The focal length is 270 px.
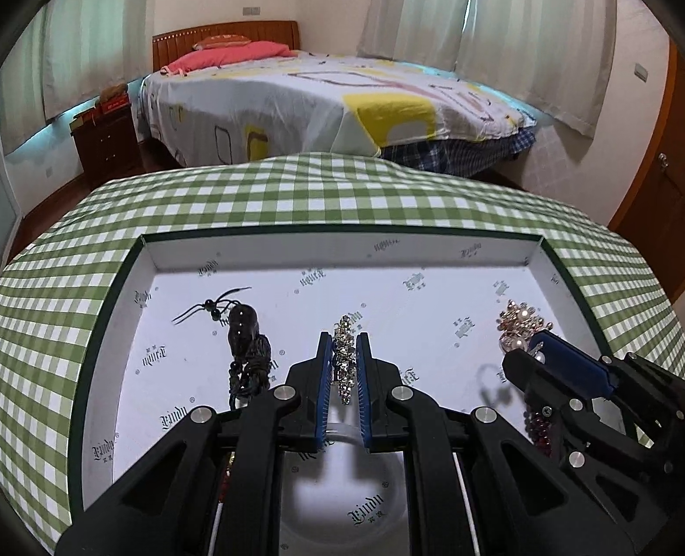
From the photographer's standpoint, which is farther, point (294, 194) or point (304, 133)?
point (304, 133)

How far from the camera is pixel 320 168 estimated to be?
30.8cm

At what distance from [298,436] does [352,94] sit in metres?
0.417

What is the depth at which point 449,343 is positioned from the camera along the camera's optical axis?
15.8 cm

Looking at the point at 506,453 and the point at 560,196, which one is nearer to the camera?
the point at 506,453

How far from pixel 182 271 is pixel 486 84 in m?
1.712

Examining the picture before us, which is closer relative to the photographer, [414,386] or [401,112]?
[414,386]

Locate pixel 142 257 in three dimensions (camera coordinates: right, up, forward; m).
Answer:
(-0.142, 0.014, 0.153)

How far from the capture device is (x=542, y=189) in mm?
1238

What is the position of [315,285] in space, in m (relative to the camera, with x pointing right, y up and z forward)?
(-0.018, -0.005, 0.179)

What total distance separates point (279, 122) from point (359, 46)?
1830 mm

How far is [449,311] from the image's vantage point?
0.571 ft

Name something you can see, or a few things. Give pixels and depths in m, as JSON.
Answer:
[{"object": "white-lined tray", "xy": [126, 308], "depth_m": 0.132}]

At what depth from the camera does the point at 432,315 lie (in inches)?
6.71

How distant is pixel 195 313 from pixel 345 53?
2379mm

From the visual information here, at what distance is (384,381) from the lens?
88 millimetres

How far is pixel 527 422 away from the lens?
119 millimetres

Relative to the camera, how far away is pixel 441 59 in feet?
3.771
